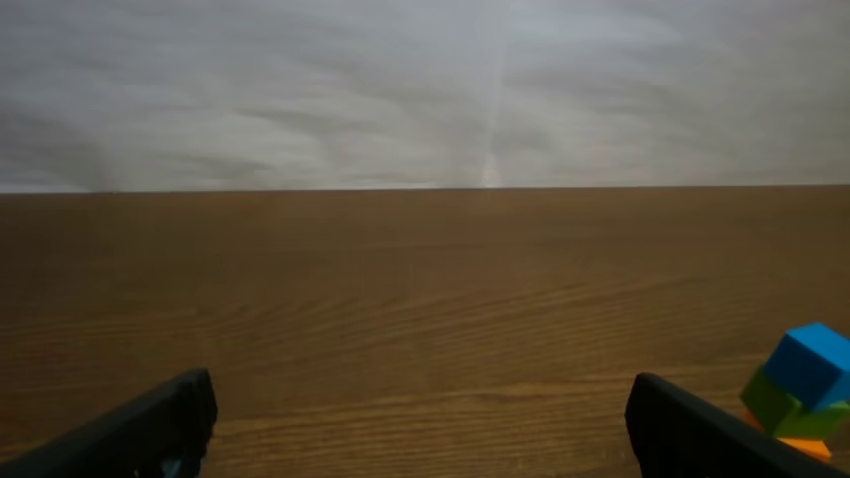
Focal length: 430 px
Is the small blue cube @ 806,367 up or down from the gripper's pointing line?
down
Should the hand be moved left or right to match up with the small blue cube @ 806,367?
right
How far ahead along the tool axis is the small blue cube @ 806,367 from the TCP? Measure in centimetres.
10.9cm
